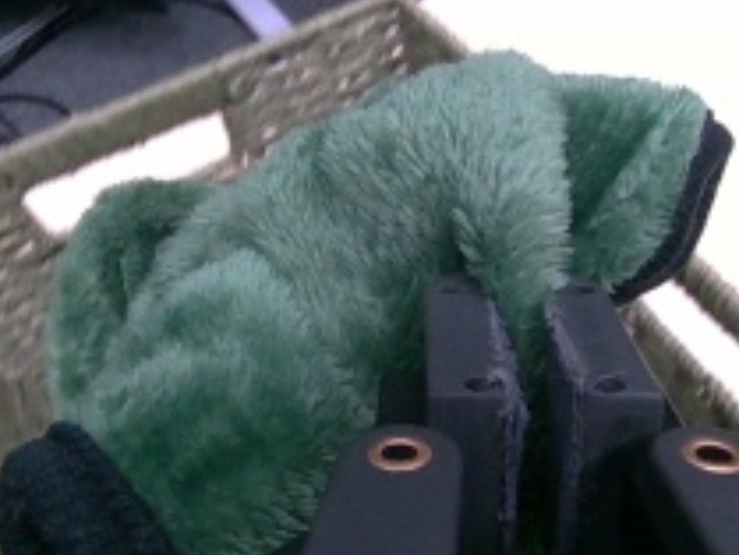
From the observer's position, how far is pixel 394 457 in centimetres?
7.4

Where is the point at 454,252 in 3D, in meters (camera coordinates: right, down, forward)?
(0.013, -0.004, 0.111)

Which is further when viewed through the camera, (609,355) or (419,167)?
(419,167)

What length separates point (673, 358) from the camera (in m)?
0.26

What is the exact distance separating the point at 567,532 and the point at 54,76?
1.67m

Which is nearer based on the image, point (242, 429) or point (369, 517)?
point (369, 517)

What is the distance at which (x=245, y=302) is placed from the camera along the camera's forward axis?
111 mm

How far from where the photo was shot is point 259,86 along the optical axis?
31.4cm

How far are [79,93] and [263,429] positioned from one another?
1558mm

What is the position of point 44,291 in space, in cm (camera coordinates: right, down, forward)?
(-13.4, 0.6, 33.2)

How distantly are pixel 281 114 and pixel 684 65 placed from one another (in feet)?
0.82

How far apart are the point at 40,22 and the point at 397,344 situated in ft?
5.66

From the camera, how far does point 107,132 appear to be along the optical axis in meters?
0.29

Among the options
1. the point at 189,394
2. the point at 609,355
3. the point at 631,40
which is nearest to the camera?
the point at 609,355

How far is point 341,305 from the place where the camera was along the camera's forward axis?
0.12m

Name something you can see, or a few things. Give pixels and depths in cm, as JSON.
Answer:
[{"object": "cloth", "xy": [401, 266], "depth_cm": 11.4}]

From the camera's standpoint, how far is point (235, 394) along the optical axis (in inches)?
4.21

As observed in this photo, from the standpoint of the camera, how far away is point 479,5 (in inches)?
19.23
